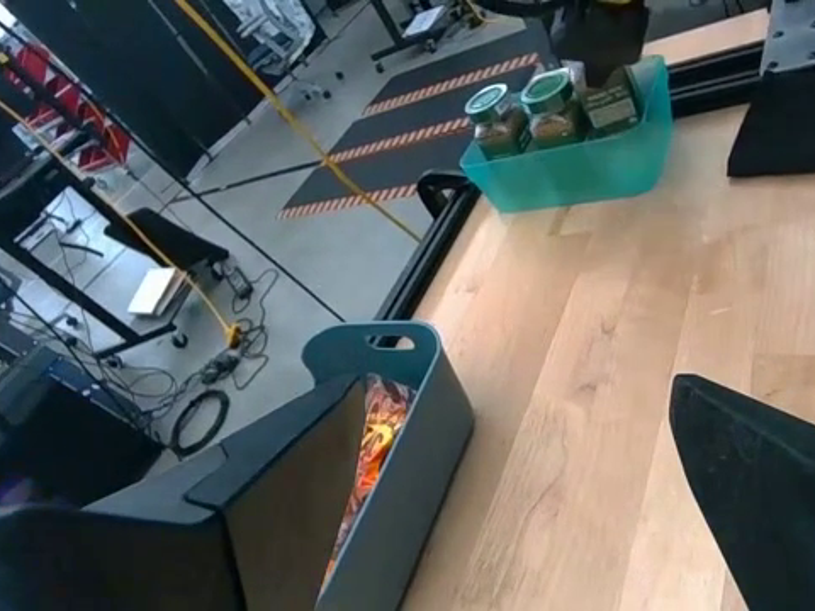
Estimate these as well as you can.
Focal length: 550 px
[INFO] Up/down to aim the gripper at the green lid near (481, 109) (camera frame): Up
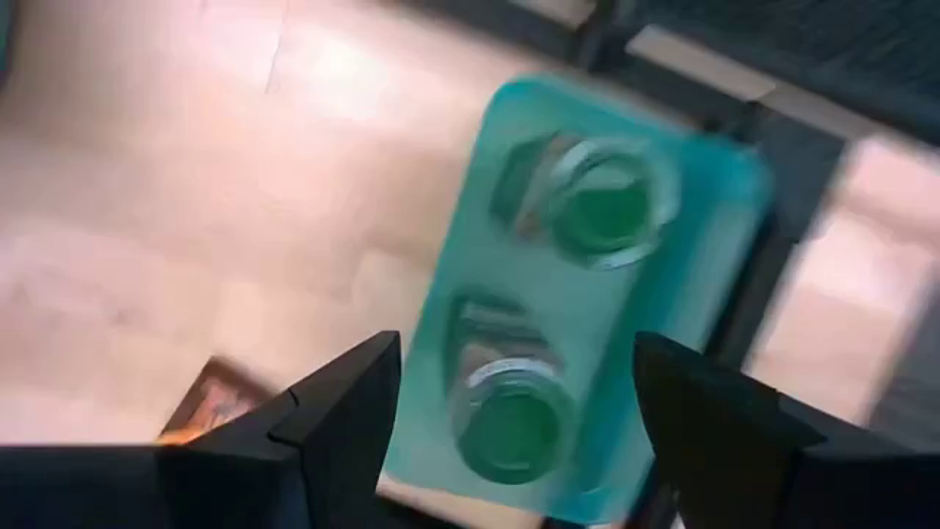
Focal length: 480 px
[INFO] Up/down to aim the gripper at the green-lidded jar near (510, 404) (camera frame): Down
